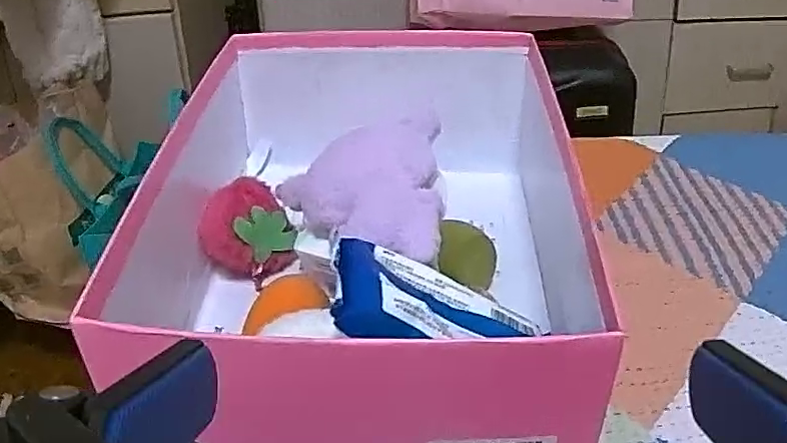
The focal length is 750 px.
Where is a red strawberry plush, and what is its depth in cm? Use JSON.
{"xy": [244, 230], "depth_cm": 40.9}
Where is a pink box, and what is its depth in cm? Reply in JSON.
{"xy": [316, 424], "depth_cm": 27.2}
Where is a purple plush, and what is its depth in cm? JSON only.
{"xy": [366, 189], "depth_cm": 38.4}
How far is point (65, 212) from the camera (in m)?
1.055
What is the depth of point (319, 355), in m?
0.252
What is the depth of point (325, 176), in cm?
40.1
